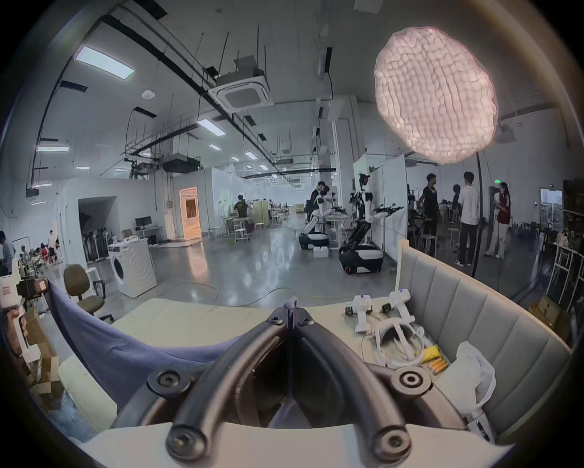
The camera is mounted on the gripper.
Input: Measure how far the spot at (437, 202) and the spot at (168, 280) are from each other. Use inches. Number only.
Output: 235.0
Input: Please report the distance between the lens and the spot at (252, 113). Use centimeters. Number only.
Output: 584.0
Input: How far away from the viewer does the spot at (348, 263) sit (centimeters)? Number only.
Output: 251.9
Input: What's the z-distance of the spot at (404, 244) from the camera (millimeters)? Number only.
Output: 939
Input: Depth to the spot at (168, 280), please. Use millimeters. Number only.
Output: 2581
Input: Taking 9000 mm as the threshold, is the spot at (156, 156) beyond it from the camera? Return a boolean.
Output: false
